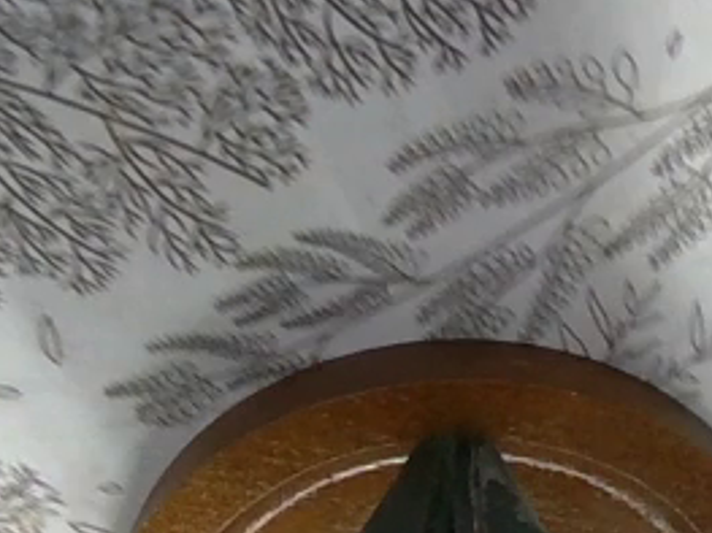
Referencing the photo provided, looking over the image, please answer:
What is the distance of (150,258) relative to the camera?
14.7 cm

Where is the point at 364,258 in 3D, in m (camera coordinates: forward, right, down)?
(0.146, 0.001, -0.001)

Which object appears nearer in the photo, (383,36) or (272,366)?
(383,36)

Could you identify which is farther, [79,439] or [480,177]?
[79,439]

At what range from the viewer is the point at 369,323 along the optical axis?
0.150 meters

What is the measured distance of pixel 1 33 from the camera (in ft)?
0.443

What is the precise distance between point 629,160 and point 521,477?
0.046m

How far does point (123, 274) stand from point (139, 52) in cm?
3.1

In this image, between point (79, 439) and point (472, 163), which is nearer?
point (472, 163)

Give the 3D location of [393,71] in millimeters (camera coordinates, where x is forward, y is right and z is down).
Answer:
(134, 5, -24)

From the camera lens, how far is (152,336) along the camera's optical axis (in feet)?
0.500

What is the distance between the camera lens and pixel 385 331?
15.1cm

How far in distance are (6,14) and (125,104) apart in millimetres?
17

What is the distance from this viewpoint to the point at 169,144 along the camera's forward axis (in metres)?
0.140

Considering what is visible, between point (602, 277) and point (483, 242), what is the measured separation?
1.8cm

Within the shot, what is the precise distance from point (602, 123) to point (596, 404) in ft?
0.123

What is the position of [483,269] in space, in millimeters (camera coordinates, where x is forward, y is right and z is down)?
(146, 18, 0)

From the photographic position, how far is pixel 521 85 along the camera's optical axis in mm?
134

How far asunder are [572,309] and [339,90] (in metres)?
0.045

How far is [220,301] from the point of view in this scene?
150 millimetres

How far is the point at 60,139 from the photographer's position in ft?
0.460
